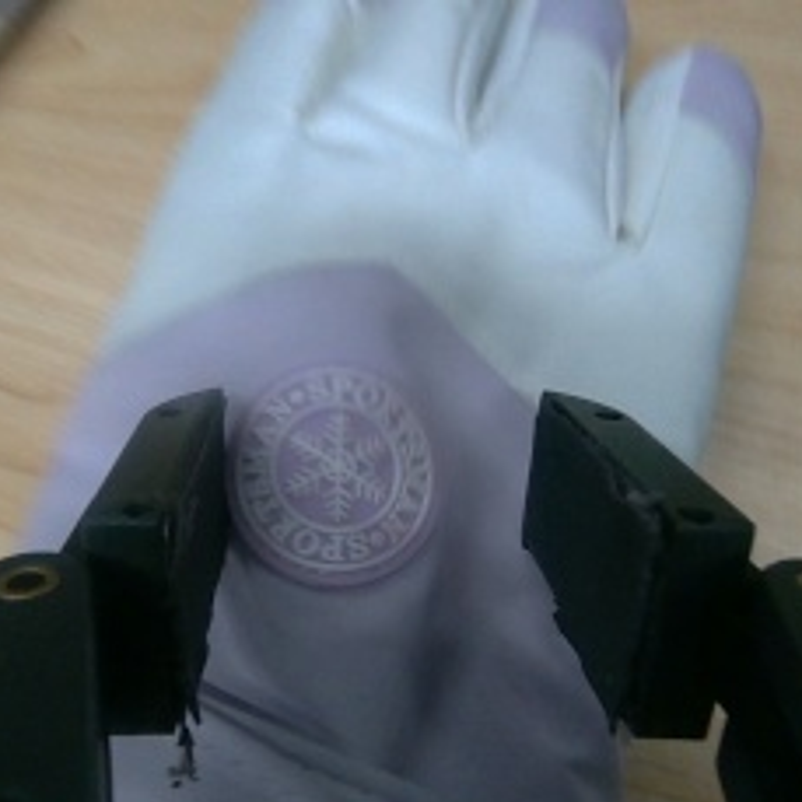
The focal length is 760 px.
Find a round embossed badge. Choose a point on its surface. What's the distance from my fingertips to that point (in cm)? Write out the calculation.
Where the fingertips would meet: pixel (363, 464), depth ≈ 11.2 cm
Round embossed badge: pixel (334, 453), depth ≈ 9.3 cm
Forward = object depth − fingertip depth = 9.3 − 11.2 = -1.9 cm
Right of the fingertips ≈ -0.5 cm
Down from the fingertips ≈ -0.2 cm
Distance = √(forward² + right² + down²) = √((-1.9)² + (-0.5)² + (-0.2)²) = 2.0 cm
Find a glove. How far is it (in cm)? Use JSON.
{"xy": [446, 239], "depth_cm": 11.2}
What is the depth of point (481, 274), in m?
0.110
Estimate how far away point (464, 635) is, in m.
0.090
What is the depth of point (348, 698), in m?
0.085
